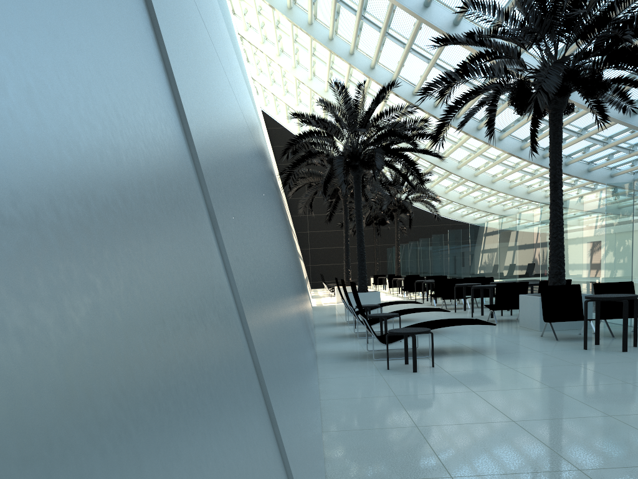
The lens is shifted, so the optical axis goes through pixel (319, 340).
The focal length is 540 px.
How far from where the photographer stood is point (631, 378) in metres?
5.96

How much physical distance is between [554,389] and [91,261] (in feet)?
18.5

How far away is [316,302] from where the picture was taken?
23503 millimetres

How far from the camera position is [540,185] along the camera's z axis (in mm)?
26340

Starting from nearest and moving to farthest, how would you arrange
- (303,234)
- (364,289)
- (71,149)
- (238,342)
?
(71,149) < (238,342) < (364,289) < (303,234)

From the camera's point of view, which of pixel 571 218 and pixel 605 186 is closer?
pixel 571 218

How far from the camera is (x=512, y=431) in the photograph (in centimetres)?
431

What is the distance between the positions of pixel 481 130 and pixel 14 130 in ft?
76.5

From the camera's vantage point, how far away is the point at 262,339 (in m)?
2.24

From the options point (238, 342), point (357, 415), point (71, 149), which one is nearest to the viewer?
point (71, 149)

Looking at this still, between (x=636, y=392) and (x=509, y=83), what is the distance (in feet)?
21.8

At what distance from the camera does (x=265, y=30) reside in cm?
2593

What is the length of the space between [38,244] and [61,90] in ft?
1.11

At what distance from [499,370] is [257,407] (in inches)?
220

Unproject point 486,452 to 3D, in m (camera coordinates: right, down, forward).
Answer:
(1.20, 0.80, 3.88)

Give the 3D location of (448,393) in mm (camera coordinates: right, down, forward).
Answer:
(1353, 556, 5686)

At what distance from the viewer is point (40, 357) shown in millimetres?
542

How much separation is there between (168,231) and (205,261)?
0.35m

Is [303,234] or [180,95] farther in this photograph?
[303,234]

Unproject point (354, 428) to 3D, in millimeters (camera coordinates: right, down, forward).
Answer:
(299, 749, 4621)

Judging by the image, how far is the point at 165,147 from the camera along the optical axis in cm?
145

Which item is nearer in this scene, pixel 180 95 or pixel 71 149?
pixel 71 149

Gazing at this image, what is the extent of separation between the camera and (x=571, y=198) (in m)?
26.9
